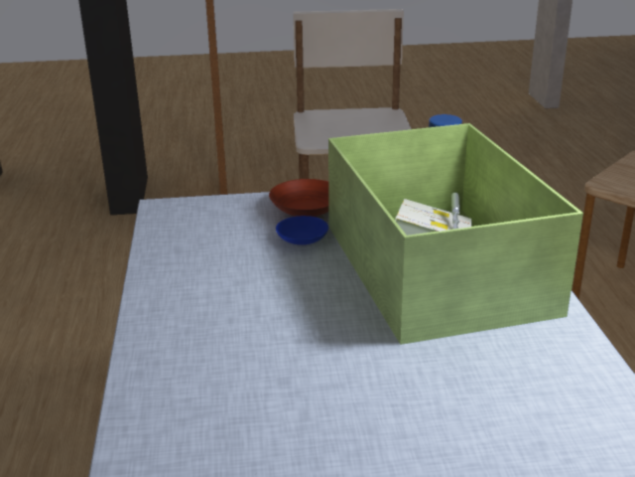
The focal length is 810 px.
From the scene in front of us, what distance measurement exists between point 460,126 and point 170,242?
552 millimetres

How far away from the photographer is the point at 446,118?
5.080 feet

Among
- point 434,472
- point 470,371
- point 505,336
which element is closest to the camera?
point 434,472

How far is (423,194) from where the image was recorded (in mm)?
1483

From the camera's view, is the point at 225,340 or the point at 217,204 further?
the point at 217,204

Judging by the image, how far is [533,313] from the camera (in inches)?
46.43

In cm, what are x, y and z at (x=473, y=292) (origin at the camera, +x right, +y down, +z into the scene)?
(21.8, 7.5, 113.4)

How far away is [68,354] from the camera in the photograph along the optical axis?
8.515ft

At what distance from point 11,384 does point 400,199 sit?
1.548 m

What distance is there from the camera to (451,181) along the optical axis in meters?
1.487

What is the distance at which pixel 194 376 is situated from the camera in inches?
42.76

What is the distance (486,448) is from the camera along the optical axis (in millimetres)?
955

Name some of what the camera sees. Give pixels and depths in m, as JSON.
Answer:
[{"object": "bowl", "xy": [302, 230], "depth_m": 1.451}]

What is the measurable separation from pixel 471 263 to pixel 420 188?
387mm

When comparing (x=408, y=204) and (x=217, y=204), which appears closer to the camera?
(x=408, y=204)

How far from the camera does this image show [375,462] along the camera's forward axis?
0.937 metres

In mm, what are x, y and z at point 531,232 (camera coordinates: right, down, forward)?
(292, -9, 1112)

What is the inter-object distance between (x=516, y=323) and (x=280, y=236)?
43.4cm
